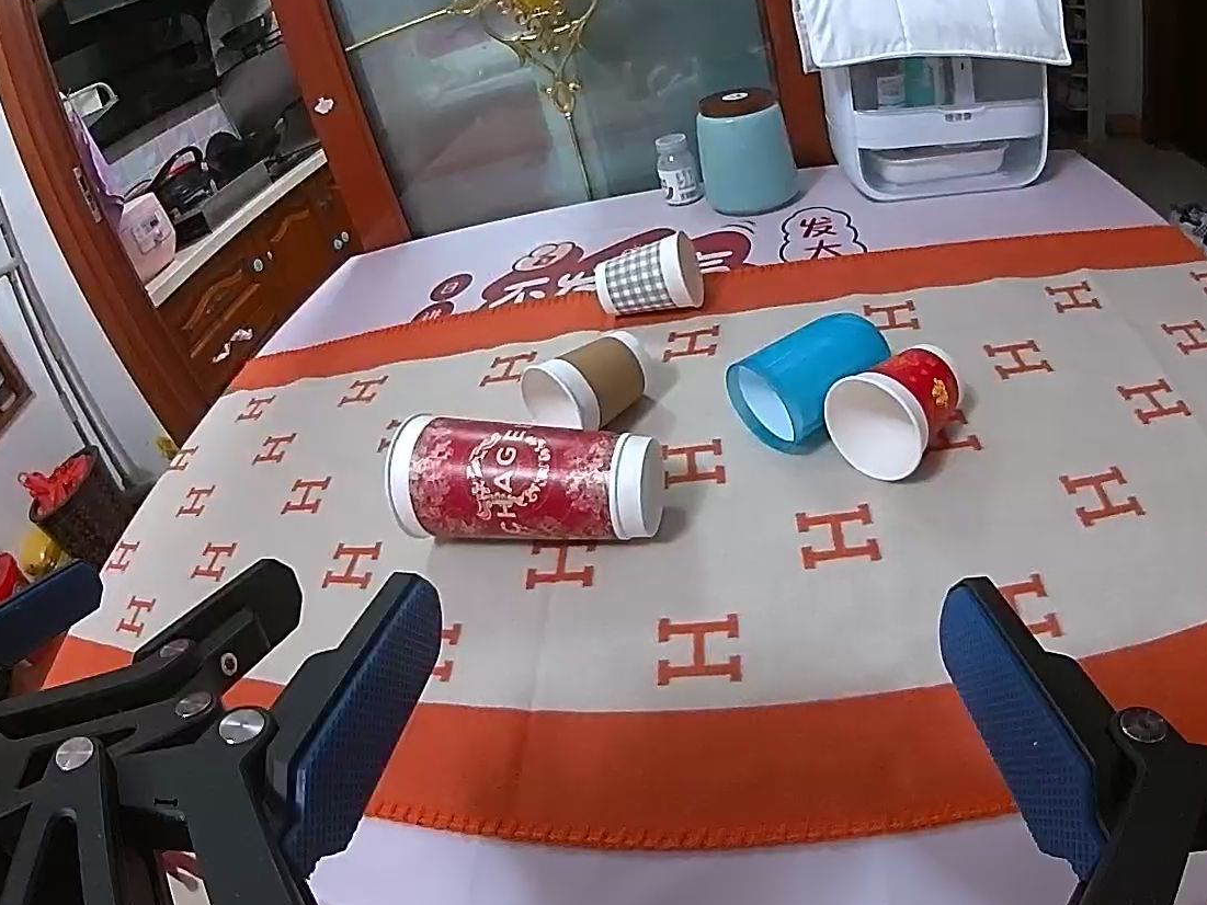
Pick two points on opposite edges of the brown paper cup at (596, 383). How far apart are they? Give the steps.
Physical size ≈ 10.3 cm
Edge pixels: (527, 412), (647, 363)
Size in the image = √((647 - 527)² + (412 - 363)²) = 130 px
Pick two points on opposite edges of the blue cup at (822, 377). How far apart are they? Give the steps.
Physical size ≈ 12.0 cm
Edge pixels: (742, 422), (886, 343)
Size in the image = √((886 - 742)² + (422 - 343)²) = 164 px
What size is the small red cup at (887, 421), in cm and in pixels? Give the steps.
Physical size ≈ 9.1 cm
Edge pixels: (836, 446), (958, 388)
Size in the image = √((958 - 836)² + (446 - 388)²) = 135 px
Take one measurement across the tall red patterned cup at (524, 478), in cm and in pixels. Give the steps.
Physical size ≈ 7.3 cm
Edge pixels: (523, 538), (526, 424)
Size in the image = √((526 - 523)² + (538 - 424)²) = 114 px
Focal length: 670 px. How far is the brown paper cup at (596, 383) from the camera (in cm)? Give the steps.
Depth = focal length · physical size / size in the image = 670 · 10.3 / 130 = 53.1 cm
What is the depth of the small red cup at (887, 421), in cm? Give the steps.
Depth = focal length · physical size / size in the image = 670 · 9.1 / 135 = 45.2 cm
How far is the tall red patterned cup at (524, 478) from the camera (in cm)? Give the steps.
Depth = focal length · physical size / size in the image = 670 · 7.3 / 114 = 42.9 cm
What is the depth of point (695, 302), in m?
0.63
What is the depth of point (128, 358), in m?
1.18
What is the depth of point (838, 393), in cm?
42.6
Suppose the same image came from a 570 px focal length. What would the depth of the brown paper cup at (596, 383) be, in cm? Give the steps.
Depth = focal length · physical size / size in the image = 570 · 10.3 / 130 = 45.2 cm
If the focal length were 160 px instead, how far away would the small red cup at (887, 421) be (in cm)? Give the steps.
Depth = focal length · physical size / size in the image = 160 · 9.1 / 135 = 10.8 cm
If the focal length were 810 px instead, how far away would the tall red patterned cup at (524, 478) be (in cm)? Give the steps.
Depth = focal length · physical size / size in the image = 810 · 7.3 / 114 = 51.9 cm
